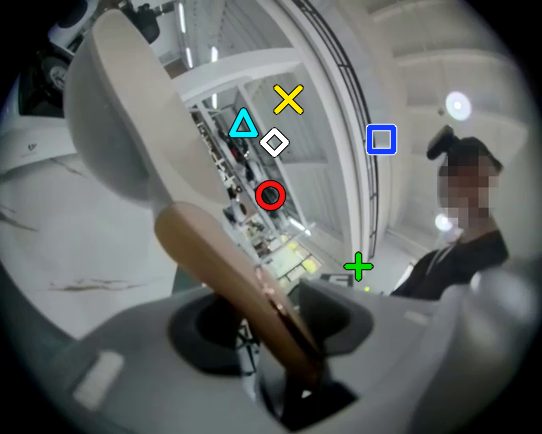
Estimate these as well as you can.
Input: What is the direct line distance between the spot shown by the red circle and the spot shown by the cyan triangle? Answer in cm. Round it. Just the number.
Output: 102
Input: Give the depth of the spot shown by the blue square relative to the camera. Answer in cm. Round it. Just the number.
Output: 317
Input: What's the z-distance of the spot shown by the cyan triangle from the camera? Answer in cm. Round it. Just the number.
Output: 137
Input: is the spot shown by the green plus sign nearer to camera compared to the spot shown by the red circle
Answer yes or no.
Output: No.
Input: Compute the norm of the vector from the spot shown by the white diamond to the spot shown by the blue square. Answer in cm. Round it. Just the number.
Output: 378
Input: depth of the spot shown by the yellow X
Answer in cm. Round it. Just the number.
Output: 170
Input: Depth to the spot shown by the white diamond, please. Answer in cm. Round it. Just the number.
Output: 292
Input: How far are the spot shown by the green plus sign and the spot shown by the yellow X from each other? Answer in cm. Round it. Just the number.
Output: 411
